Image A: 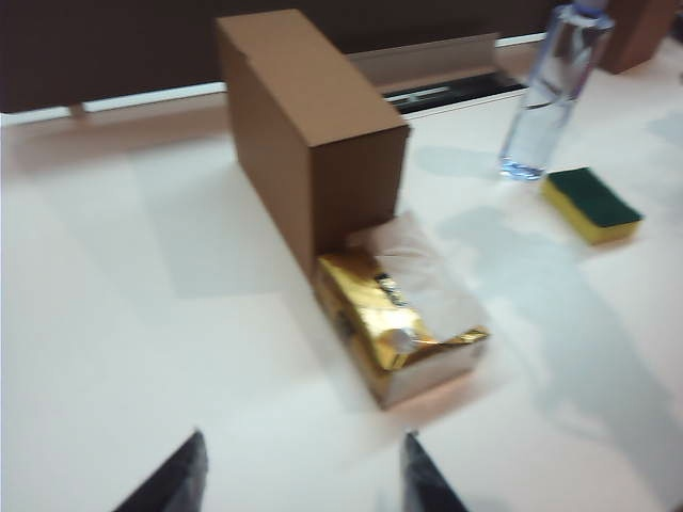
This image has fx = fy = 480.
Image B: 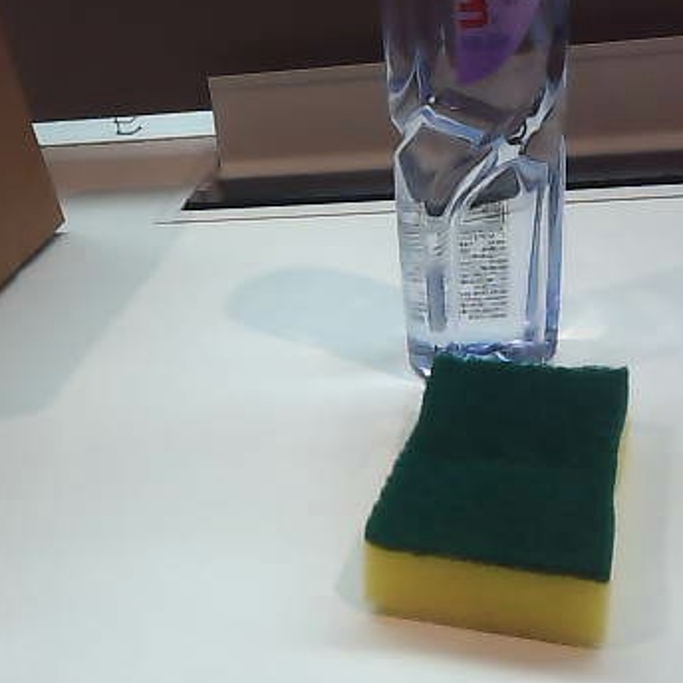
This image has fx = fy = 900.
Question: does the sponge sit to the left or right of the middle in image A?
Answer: Right.

